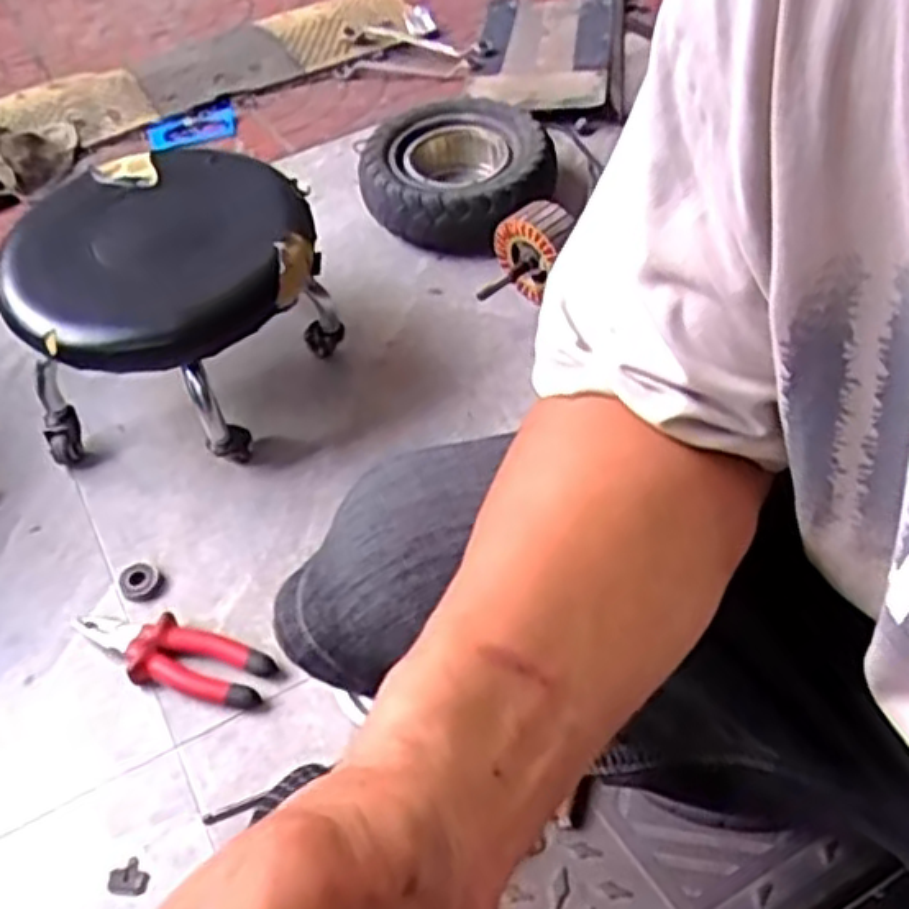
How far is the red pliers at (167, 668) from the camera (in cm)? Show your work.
Edges: (75, 622), (278, 676)
Real size across the view ~ 19.0 cm
Size in the image = sqrt((278 - 75)**2 + (676 - 622)**2) = 210 px
Focal length ~ 960 px
Depth = focal length * real size / size in the image = 960 * 19.0 / 210 = 86.9 cm
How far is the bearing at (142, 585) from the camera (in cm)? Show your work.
Edges: (118, 582), (166, 582)
Real size across the view ~ 4.7 cm
Size in the image = 166 - 118 = 48 px
Depth = focal length * real size / size in the image = 960 * 4.7 / 48 = 94.0 cm
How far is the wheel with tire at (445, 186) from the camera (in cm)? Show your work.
Edges: (358, 177), (557, 177)
Real size across the view ~ 26.2 cm
Size in the image = 557 - 358 = 199 px
Depth = focal length * real size / size in the image = 960 * 26.2 / 199 = 126.4 cm
